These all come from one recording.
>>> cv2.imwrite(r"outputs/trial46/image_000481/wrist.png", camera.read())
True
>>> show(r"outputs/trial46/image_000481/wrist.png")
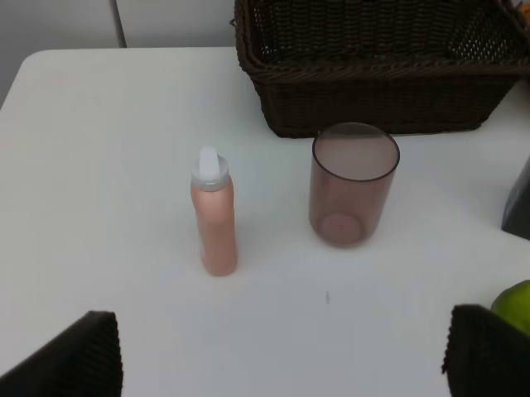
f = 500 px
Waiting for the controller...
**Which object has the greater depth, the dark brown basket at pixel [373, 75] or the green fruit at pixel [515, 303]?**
dark brown basket

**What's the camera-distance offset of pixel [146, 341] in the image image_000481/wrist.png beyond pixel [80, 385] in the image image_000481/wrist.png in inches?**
12.2

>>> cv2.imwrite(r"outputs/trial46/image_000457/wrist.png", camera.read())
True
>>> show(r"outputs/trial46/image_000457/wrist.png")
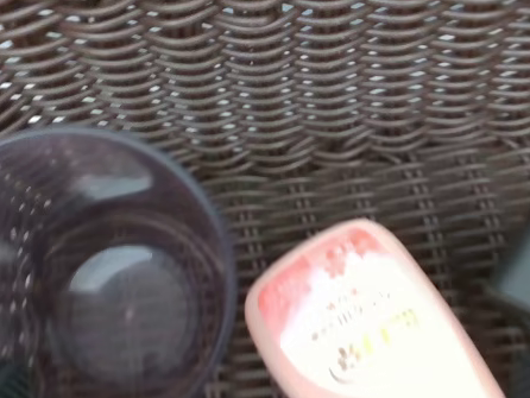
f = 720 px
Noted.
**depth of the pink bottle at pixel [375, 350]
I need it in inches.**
7.6

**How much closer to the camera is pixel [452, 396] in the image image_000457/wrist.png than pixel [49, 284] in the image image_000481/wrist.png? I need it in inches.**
9.8

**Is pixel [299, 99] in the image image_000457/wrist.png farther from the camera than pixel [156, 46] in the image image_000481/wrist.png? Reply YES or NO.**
NO

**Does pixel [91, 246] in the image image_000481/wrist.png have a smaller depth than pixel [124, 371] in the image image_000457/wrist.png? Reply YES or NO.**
NO

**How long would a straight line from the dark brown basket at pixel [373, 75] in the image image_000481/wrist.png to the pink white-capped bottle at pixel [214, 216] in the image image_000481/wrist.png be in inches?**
8.1

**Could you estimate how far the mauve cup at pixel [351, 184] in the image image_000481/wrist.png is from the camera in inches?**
15.1

